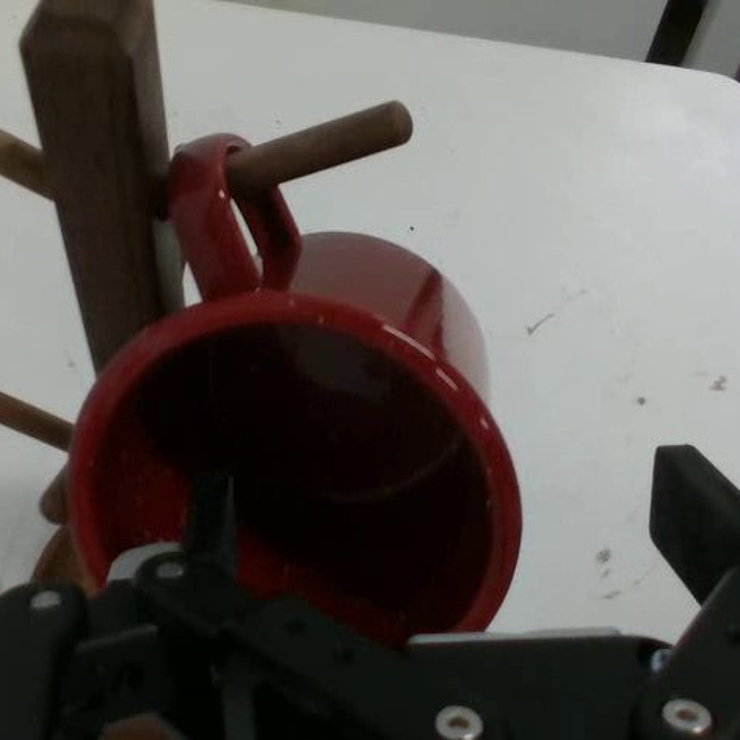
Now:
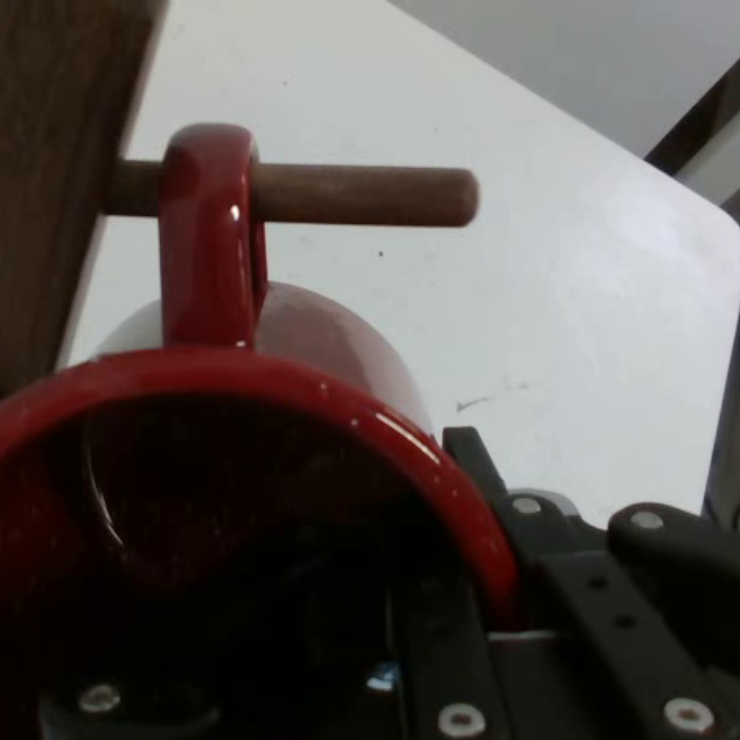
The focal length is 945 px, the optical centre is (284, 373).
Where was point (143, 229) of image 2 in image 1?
hidden
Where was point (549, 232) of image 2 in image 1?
[559, 154]
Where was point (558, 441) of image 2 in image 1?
[632, 328]
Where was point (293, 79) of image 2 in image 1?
[286, 112]
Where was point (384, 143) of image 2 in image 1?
hidden
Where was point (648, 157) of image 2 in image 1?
[650, 58]
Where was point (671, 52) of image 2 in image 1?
out of view
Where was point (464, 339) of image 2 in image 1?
[514, 272]
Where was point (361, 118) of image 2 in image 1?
hidden
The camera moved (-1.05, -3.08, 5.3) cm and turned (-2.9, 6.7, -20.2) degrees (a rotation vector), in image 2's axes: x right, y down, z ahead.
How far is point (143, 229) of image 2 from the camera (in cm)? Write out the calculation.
In image 1: hidden, so can't triangulate
Estimated depth ≈ 49.2 cm
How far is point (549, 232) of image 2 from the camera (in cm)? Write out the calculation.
In image 1: (559, 154)
Lens distortion: small
Without the rotation = (559, 154) rotated by (2.9, -6.7, 20.2) degrees = (512, 199)
Shift in x = 512 - 549 = -37 px
Pixels from centre = 512 - 284 = 228 px
Depth = (focal length × move right - pixels from centre × move ahead) / shift = (945 × (-1.05) - 228 × 5.3) / (-37) = (-992.25 - 1208.4) / (-37) = -2200.65 / (-37) = 59.5 cm
